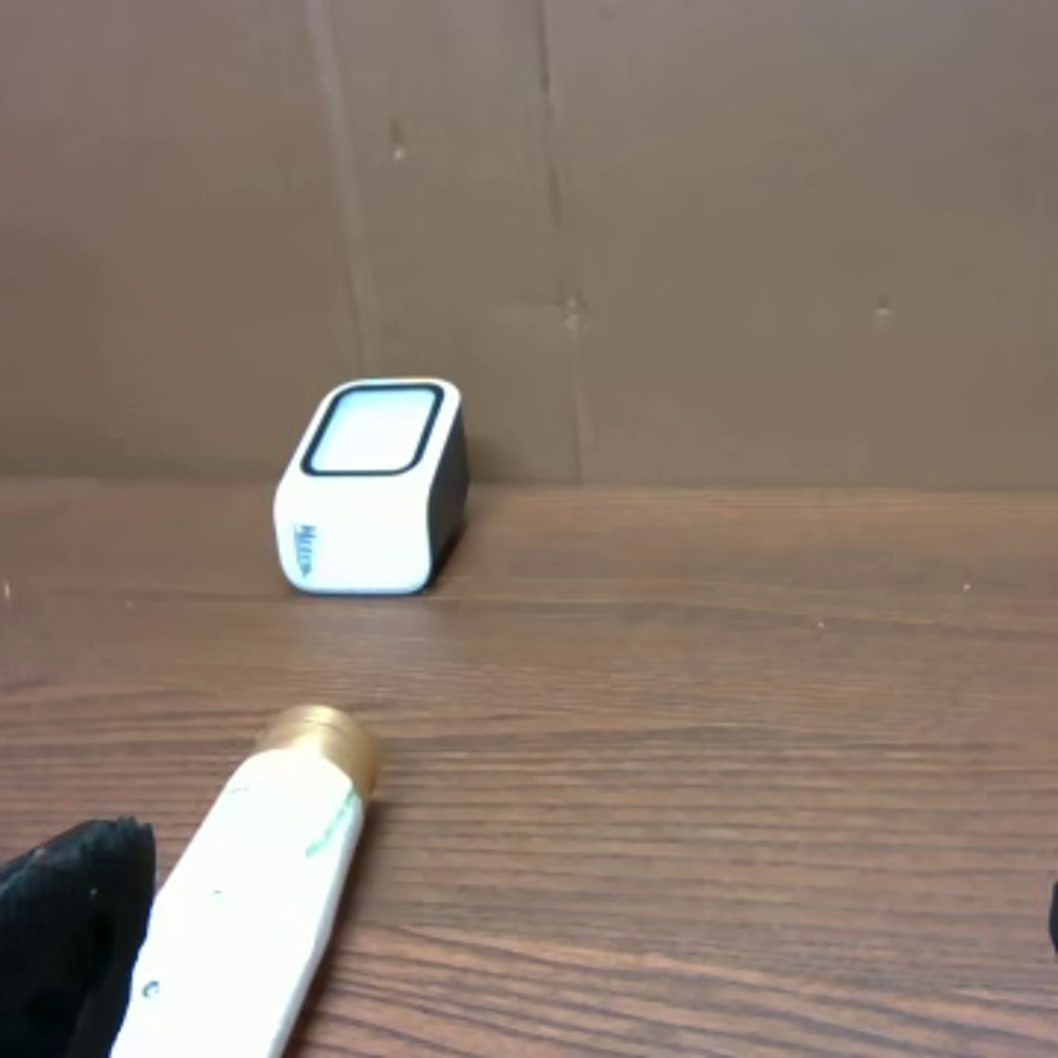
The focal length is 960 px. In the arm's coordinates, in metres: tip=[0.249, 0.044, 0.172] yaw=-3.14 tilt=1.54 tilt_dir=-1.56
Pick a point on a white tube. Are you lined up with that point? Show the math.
White tube: pixel (242, 915)
Where the gripper would land, going straight down: below the image
Gap right in the image: about -0.123 m
Gap up in the image: about 0.136 m
Image right, in the arm's axes = (cos(yaw), sin(yaw)) = (cos(-3.14), sin(-3.14)) = (-1.000, -0.002)
Image up, in the arm's axes = (-sin(yaw), cos(yaw)) = (0.002, -1.000)
Move = gap right * image right + gap up * image up = -0.123 * (-1.000, -0.002) + 0.136 * (0.002, -1.000) = (0.123, -0.136) m
New position = tip + move = (0.249, 0.044) + (0.123, -0.136) = (0.372, -0.092) m
Length of the move = sqrt(0.123^2 + (-0.136)^2) = 0.183 m
Lined up (within 0.02 m)? 0.183 >= 0.02, so no
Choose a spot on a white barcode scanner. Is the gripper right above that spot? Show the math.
White barcode scanner: pixel (371, 489)
Where the gripper would land, going straight down: below the image
Gap right in the image: about -0.140 m
Gap up in the image: about 0.406 m
Image right, in the arm's axes = (cos(yaw), sin(yaw)) = (cos(-3.14), sin(-3.14)) = (-1.000, -0.002)
Image up, in the arm's axes = (-sin(yaw), cos(yaw)) = (0.002, -1.000)
Move = gap right * image right + gap up * image up = -0.140 * (-1.000, -0.002) + 0.406 * (0.002, -1.000) = (0.141, -0.406) m
New position = tip + move = (0.249, 0.044) + (0.141, -0.406) = (0.390, -0.362) m
Length of the move = sqrt(0.141^2 + (-0.406)^2) = 0.430 m
Lined up (within 0.02 m)? 0.430 >= 0.02, so no
